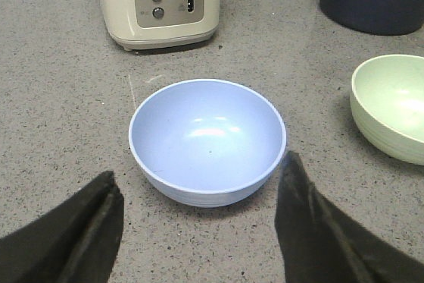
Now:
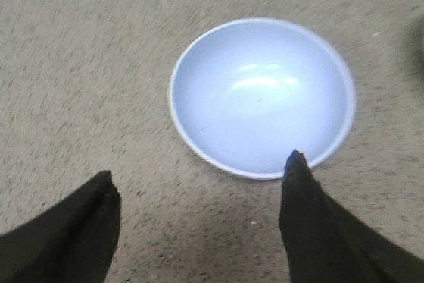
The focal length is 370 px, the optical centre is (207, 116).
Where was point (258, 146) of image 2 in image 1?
[207, 187]
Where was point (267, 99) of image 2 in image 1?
[217, 149]
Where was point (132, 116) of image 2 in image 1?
[92, 164]
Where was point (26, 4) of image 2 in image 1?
[6, 74]
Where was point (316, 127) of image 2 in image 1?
[258, 168]
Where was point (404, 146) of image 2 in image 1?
[337, 190]
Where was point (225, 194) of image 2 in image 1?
[174, 232]
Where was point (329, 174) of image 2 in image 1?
[272, 213]
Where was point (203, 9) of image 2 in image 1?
[164, 83]
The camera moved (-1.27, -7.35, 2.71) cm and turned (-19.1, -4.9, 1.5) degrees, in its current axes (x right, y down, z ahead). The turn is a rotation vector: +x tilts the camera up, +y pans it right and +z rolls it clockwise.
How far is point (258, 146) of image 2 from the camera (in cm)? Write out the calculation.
Match in image 1: (207, 187)
Lens distortion: small
Corrected for the turn = (207, 187) rotated by (19.1, 4.9, -1.5) degrees = (239, 62)
Shift in y = 62 - 146 = -84 px
Pixels from centre = 62 - 116 = -54 px
Depth = (focal length * move down - pixels from centre * move ahead) / shift = (370 * (-7.35) - (-54) * 2.71) / (-84) = (-2719.5 - (-146.34)) / (-84) = -2573.16 / (-84) = 30.6 cm
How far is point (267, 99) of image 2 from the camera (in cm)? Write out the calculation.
Match in image 1: (217, 149)
Lens distortion: small
Corrected for the turn = (217, 149) rotated by (19.1, 4.9, -1.5) degrees = (249, 23)
Shift in y = 23 - 99 = -76 px
Pixels from centre = 23 - 116 = -93 px
Depth = (focal length * move down - pixels from centre * move ahead) / shift = (370 * (-7.35) - (-93) * 2.71) / (-76) = (-2719.5 - (-252.03)) / (-76) = -2467.47 / (-76) = 32.5 cm
